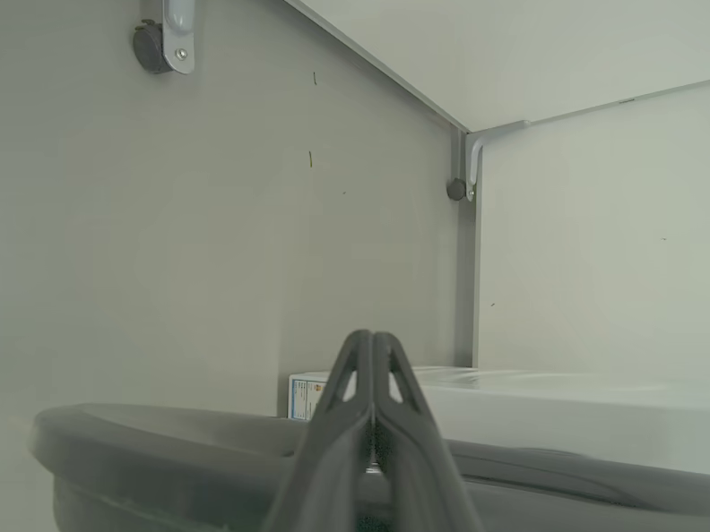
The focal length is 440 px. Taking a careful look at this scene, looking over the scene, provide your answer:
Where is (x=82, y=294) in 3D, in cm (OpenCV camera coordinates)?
(-28.3, 3.0, 46.8)

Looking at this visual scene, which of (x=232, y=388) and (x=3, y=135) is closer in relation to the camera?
(x=3, y=135)

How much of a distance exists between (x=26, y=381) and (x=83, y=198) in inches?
7.56

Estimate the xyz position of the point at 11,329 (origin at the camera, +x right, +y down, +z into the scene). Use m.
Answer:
(-0.319, 0.059, 0.414)

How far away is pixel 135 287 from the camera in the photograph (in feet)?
1.69

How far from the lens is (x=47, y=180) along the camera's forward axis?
455 millimetres

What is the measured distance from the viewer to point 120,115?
1.709 ft

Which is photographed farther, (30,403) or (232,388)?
(232,388)

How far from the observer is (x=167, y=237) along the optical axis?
0.55m

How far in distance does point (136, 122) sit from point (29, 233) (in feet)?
0.58

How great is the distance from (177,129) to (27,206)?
0.666 ft

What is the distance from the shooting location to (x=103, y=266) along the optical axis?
1.605ft

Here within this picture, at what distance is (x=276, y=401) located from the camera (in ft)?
2.13

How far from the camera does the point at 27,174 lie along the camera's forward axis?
1.448 ft

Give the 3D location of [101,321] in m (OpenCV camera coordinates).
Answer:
(-0.270, 0.060, 0.479)

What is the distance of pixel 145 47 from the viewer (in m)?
0.53

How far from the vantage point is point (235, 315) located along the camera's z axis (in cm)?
61.3

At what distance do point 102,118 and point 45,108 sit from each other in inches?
2.20

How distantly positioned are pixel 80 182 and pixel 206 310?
0.20m

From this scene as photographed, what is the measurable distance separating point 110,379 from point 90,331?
56mm
